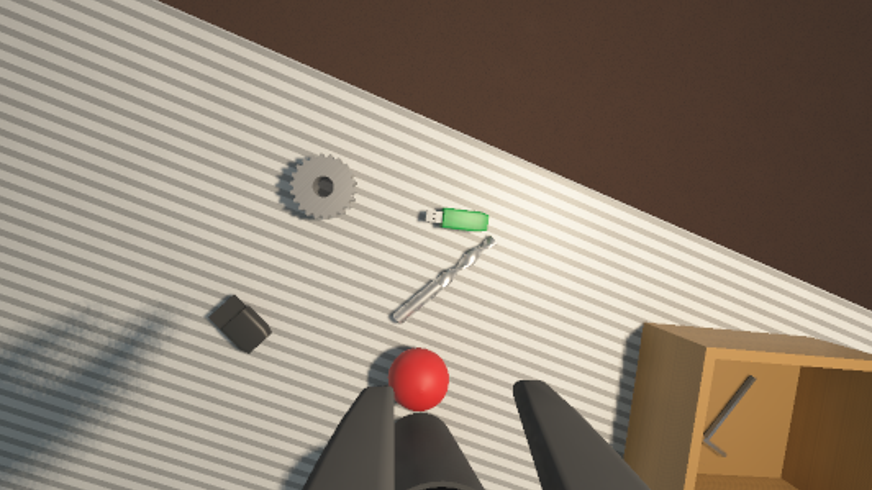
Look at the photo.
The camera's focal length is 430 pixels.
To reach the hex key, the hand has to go right.
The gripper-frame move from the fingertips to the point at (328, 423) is 6.5 cm left, 19.5 cm down and 15.8 cm forward.
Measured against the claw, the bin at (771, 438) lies right.
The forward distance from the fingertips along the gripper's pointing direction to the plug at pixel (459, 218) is 21.0 cm.
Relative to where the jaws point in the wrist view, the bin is 23.0 cm down.
